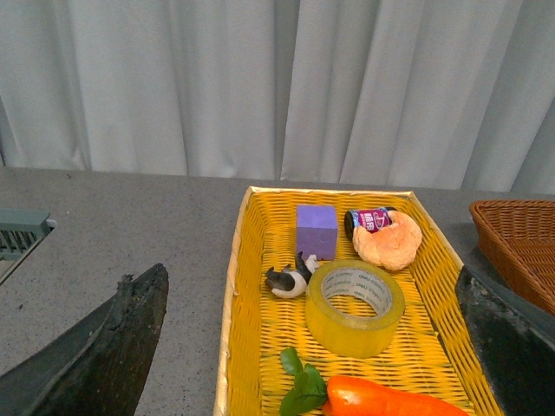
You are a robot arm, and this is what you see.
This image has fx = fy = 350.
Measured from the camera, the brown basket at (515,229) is 22.6 in away.
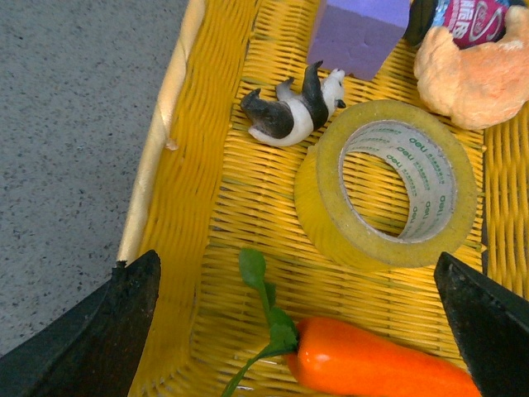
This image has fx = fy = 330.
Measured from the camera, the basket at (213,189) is 8.8 in away.
